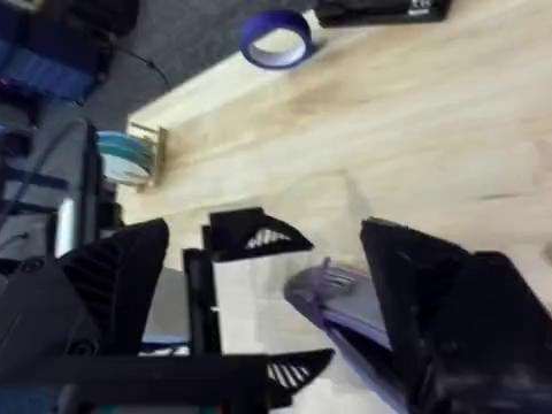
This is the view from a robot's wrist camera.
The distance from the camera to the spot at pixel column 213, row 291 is 351 millimeters.
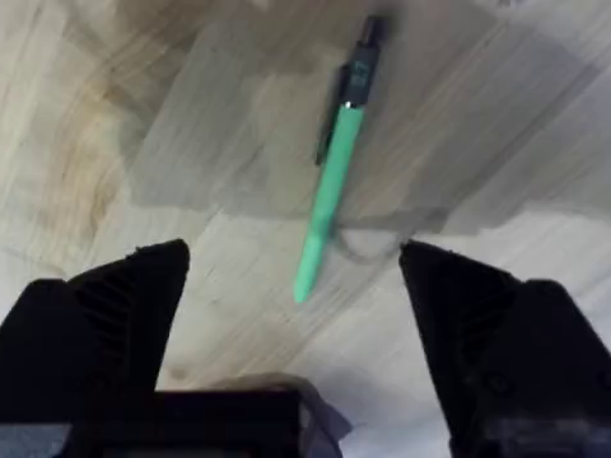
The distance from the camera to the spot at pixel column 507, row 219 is 221 millimeters.
